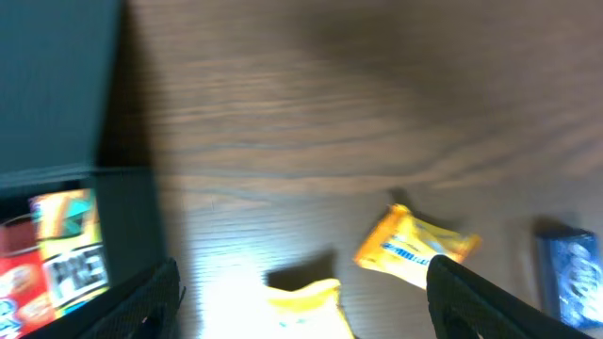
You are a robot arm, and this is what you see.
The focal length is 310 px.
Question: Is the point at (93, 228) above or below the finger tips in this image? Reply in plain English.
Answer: In the image, the point at (93, 228) is above the finger tips.

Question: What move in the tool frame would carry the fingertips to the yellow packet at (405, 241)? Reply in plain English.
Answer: The TCP reaches the yellow packet at (405, 241) after a tool-frame translation of 3.3 inches to the right, 3.2 inches down and 4.9 inches forward.

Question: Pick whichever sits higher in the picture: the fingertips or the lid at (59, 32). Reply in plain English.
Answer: The lid at (59, 32) is higher in the picture.

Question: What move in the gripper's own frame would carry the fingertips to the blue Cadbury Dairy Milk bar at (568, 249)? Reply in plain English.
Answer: The hand-frame displacement from the fingertips to the blue Cadbury Dairy Milk bar at (568, 249) is 8.6 inches to the right, 3.6 inches down and 5.0 inches forward.

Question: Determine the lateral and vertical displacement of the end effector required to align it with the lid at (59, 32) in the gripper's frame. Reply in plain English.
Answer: To point right at the lid at (59, 32), I need to shift 7.1 inches to the left and 2.7 inches up.

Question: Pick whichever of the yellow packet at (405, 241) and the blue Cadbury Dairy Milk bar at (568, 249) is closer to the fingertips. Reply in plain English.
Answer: Looking at the yellow packet at (405, 241) and the blue Cadbury Dairy Milk bar at (568, 249), the one closer to the robot's fingers is the yellow packet.

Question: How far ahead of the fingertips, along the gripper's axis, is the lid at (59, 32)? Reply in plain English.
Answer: The forward distance from the fingertips along the gripper's axis to the lid at (59, 32) is 7.0 inches.

